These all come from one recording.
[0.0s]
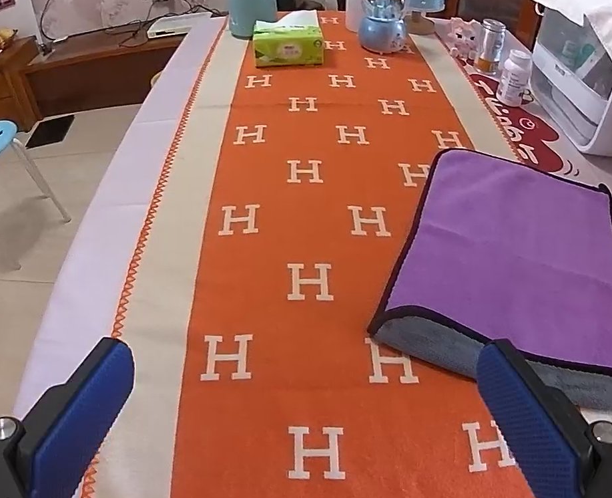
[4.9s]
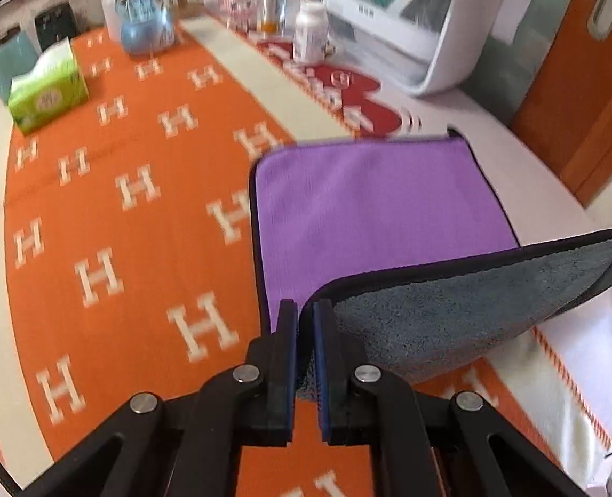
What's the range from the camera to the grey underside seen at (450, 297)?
Approx. 5.8 in.
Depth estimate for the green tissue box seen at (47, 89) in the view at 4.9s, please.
Approx. 13.1 in.
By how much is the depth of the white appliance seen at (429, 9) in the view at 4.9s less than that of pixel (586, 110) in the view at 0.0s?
7.8 in.
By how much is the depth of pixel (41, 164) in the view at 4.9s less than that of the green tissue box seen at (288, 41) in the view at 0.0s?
14.7 in.
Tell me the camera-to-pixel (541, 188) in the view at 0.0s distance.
Approx. 19.9 in.
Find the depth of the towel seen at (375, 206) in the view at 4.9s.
Approx. 12.6 in.
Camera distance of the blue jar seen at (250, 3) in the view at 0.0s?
Approx. 30.5 in.
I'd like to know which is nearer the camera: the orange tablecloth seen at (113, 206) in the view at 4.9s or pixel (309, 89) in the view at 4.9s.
The orange tablecloth seen at (113, 206) in the view at 4.9s.
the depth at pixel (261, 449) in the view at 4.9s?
Approx. 8.3 in.
